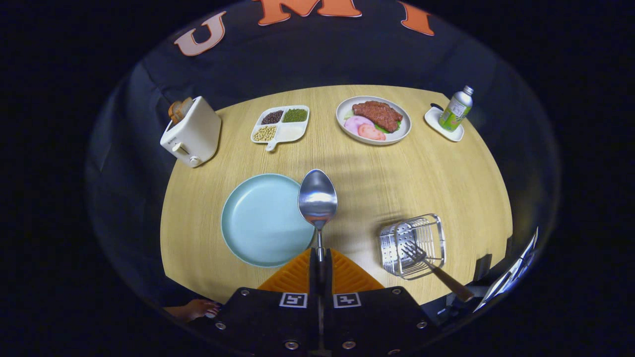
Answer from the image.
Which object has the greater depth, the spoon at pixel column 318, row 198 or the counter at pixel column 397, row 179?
The counter.

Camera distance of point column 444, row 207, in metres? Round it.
0.27 metres.

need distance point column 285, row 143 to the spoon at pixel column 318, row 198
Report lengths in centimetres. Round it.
29 centimetres.

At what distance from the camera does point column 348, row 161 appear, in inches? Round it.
14 inches.

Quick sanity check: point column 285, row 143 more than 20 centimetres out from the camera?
Yes.

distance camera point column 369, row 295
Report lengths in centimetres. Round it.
6 centimetres.

